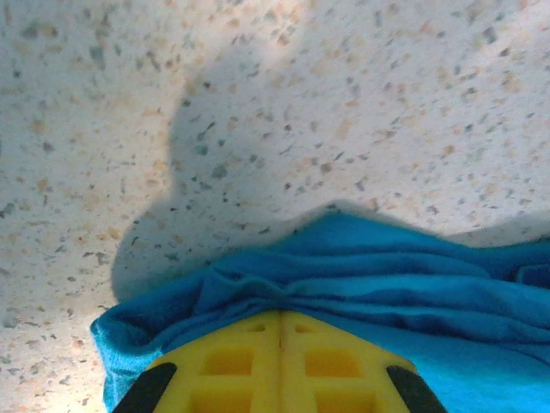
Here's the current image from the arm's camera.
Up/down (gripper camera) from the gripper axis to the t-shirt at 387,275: Up
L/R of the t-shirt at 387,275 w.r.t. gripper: Right
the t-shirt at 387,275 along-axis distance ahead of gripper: 0.9 centimeters
